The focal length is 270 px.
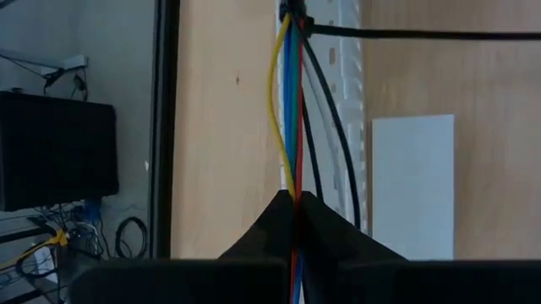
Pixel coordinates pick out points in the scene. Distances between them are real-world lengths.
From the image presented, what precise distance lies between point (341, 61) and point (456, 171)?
0.111m

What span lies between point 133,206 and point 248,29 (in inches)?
70.50

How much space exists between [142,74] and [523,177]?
1875mm

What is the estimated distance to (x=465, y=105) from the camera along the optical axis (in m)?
0.175

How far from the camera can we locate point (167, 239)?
326mm

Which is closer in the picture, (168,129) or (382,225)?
(382,225)

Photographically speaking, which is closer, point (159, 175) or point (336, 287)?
point (336, 287)

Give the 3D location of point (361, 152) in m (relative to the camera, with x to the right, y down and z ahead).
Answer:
(0.067, -0.001, 0.206)

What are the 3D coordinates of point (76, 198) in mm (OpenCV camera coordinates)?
(-1195, 268, 1651)

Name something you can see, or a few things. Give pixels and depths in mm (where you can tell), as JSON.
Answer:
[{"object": "flat white sheet", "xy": [412, 186], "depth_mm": 187}, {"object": "cables", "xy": [293, 101]}]

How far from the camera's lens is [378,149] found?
200 millimetres

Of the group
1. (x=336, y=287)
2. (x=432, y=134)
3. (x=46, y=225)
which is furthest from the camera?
(x=46, y=225)

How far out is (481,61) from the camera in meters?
0.171

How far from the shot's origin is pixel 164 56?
0.306m

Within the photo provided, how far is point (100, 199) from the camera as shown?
6.425 ft

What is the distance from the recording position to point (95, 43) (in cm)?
196.4

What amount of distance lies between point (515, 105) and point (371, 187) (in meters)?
0.099

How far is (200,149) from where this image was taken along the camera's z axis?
29.8 cm
